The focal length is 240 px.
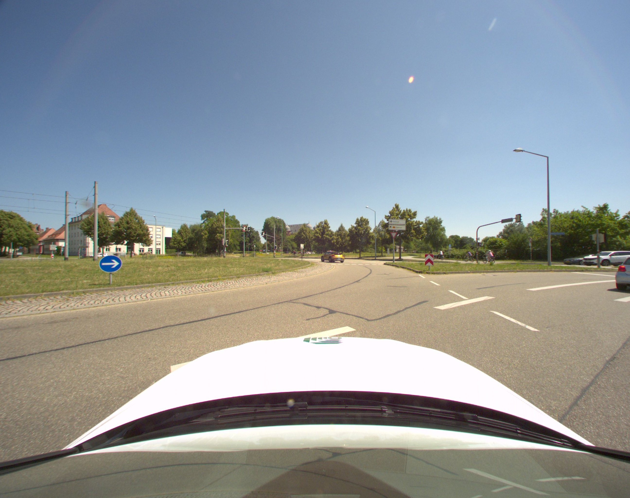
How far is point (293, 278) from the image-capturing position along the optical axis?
1186 centimetres

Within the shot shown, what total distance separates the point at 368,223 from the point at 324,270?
37.3 metres

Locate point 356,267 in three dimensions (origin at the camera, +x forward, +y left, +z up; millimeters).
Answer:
(20443, -3229, -1683)

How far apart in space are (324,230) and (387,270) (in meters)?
40.8

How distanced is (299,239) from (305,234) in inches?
138

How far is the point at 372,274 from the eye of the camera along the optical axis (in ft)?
48.0

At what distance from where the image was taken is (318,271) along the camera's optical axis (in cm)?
1544

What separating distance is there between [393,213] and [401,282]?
34653mm

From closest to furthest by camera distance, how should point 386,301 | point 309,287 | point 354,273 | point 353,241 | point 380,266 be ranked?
point 386,301
point 309,287
point 354,273
point 380,266
point 353,241

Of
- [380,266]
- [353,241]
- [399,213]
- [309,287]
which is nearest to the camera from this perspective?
[309,287]

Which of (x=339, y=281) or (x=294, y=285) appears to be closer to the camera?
(x=294, y=285)

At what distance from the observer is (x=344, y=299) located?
7.13 metres

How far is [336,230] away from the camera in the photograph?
65257mm

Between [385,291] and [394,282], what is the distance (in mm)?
2744

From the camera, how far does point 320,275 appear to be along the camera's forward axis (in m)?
13.4

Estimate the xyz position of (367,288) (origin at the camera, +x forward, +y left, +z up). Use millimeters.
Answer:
(9101, -1861, -1562)

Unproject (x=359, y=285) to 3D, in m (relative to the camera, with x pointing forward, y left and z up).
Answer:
(10.01, -1.70, -1.57)

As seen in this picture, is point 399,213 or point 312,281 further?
point 399,213

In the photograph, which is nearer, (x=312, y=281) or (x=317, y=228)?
(x=312, y=281)

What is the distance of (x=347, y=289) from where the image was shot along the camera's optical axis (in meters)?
8.71

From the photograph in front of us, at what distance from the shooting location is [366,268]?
61.7 ft

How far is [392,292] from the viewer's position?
27.5ft

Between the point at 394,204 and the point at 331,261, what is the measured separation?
2264 centimetres
